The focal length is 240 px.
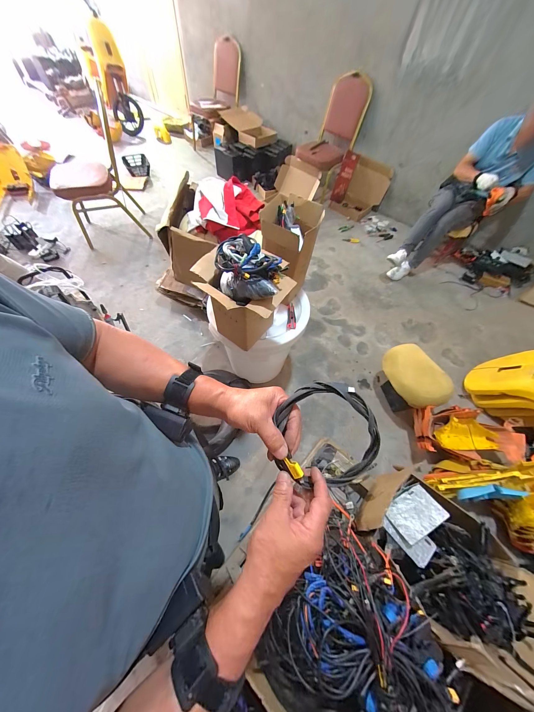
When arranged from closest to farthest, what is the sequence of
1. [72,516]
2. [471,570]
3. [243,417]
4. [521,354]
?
[72,516] → [243,417] → [471,570] → [521,354]

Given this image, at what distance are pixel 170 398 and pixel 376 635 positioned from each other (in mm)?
634

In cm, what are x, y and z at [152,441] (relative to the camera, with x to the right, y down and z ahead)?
(-13.1, 9.8, 27.1)

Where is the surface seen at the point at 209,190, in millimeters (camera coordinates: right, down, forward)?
(-288, -825, 1179)

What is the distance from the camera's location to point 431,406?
1156 millimetres

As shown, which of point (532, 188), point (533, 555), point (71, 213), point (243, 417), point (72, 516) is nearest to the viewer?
point (72, 516)

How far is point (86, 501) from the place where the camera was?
0.575 ft

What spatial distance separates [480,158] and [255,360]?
202.4 cm

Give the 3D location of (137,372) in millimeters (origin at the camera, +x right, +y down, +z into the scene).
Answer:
(-183, 24, 334)

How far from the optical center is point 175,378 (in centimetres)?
34.0

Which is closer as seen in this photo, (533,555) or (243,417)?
(243,417)

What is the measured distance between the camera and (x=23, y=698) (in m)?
0.12

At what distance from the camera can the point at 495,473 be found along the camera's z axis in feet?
3.42

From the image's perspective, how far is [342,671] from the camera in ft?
1.54

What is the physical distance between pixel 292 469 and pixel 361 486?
3.310ft

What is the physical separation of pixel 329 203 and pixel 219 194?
5.673 ft

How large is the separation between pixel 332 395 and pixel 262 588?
1.26 meters

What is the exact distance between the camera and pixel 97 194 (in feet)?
5.26

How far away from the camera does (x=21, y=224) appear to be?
179.4 centimetres

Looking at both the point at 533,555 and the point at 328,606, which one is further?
the point at 533,555

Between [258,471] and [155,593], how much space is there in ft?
3.49

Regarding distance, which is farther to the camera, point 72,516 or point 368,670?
point 368,670

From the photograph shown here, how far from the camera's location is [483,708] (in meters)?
0.63
